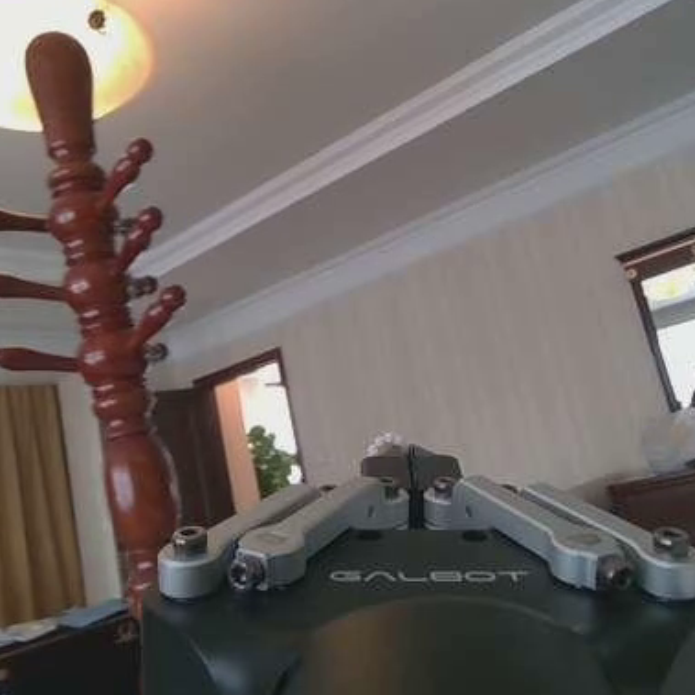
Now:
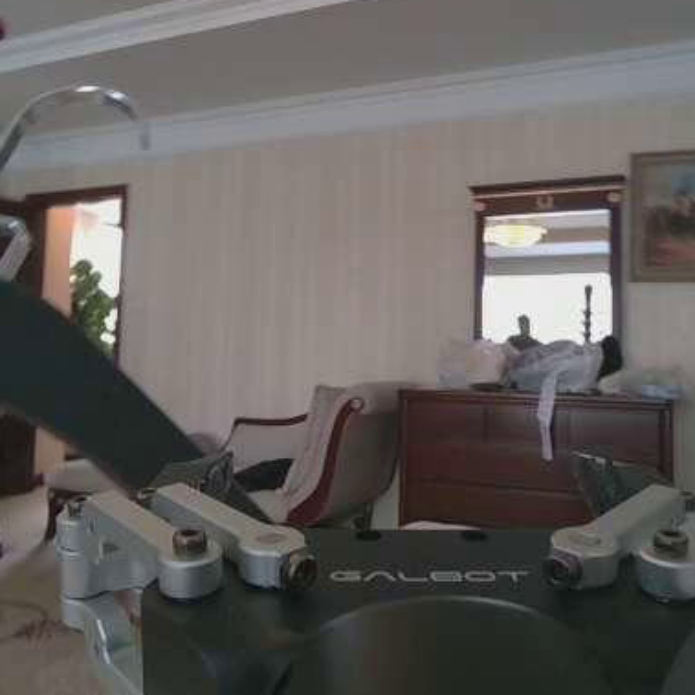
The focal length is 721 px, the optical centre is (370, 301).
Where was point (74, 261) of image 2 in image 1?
[248, 429]
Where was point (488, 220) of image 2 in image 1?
[645, 285]
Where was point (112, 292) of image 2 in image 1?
[290, 449]
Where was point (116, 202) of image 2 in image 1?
[273, 365]
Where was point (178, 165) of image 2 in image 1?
[322, 315]
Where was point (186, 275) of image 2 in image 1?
[356, 418]
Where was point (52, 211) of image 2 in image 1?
[218, 389]
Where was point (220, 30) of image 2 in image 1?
[333, 184]
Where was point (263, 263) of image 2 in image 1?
[427, 387]
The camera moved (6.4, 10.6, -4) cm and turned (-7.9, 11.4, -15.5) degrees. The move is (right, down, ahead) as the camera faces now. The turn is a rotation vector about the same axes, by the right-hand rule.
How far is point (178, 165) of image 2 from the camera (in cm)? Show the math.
Match in image 1: (322, 315)
Lens distortion: small
With the camera's turn undone = (322, 315) rotated by (7.9, -11.4, 15.5) degrees = (186, 181)
Disparity in y = 181 - 165 = 16 px
Pixels from centre = 181 - 301 = -120 px
Depth = (focal length * move down - pixels from centre * move ahead) / disparity = (721 * 10.6 - (-120) * (-4)) / 16 = (7642.6 - 480) / 16 = 7162.6 / 16 = 447.7 cm
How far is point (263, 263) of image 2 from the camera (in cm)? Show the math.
Match in image 1: (427, 387)
Lens distortion: small
With the camera's turn undone = (427, 387) rotated by (7.9, -11.4, 15.5) degrees = (273, 281)
Disparity in y = 281 - 263 = 18 px
Pixels from centre = 281 - 301 = -20 px
Depth = (focal length * move down - pixels from centre * move ahead) / disparity = (721 * 10.6 - (-20) * (-4)) / 18 = (7642.6 - 80) / 18 = 7562.6 / 18 = 420.1 cm
